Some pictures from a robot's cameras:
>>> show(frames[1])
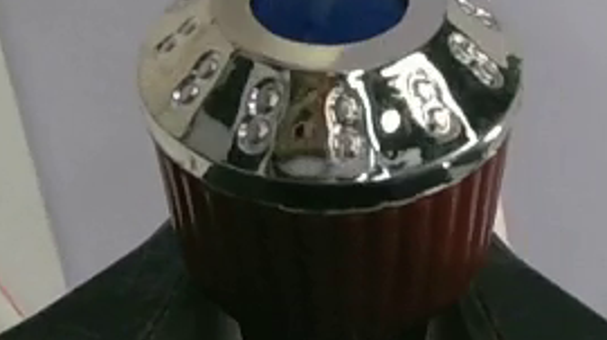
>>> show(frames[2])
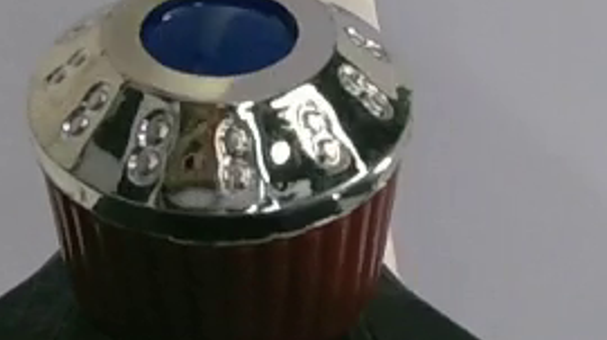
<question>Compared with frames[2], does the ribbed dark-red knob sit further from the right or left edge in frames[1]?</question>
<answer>Left</answer>
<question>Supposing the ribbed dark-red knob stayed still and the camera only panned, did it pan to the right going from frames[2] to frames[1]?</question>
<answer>No</answer>
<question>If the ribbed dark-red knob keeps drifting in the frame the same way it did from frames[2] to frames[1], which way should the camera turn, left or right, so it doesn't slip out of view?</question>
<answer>Right</answer>
